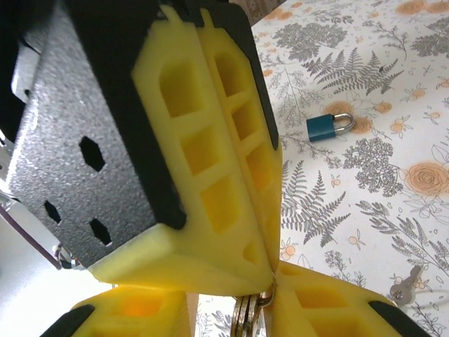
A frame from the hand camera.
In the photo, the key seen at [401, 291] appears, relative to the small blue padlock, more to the right.
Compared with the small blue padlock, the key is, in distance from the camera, closer.
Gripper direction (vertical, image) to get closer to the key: down.
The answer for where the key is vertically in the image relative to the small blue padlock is down.
